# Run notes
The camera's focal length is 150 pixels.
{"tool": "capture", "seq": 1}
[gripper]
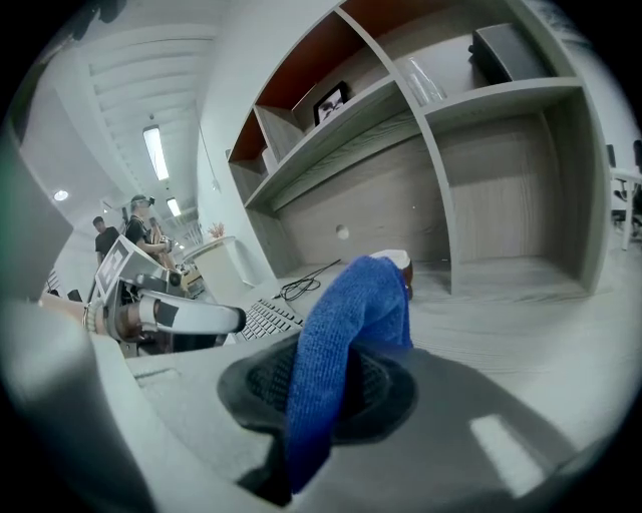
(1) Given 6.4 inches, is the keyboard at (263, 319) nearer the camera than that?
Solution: No.
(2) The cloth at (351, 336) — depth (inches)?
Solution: 3.1 inches.
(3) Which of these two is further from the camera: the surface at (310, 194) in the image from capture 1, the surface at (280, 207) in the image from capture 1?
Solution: The surface at (280, 207) in the image from capture 1.
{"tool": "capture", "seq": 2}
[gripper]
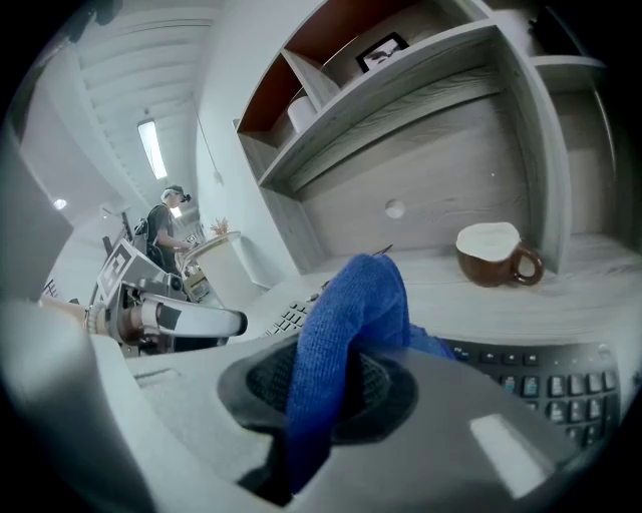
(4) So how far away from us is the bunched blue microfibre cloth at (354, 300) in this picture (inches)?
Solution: 3.4 inches.
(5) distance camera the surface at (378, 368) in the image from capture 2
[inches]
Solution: 2.4 inches.
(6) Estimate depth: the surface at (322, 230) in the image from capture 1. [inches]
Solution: 21.2 inches.
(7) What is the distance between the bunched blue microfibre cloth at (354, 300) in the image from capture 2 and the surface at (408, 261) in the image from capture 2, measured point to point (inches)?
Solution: 11.4 inches.
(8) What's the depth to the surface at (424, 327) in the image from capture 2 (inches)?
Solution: 6.2 inches.
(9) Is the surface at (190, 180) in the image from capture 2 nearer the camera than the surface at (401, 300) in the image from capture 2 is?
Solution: No.
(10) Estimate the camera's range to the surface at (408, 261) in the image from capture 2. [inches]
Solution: 12.4 inches.
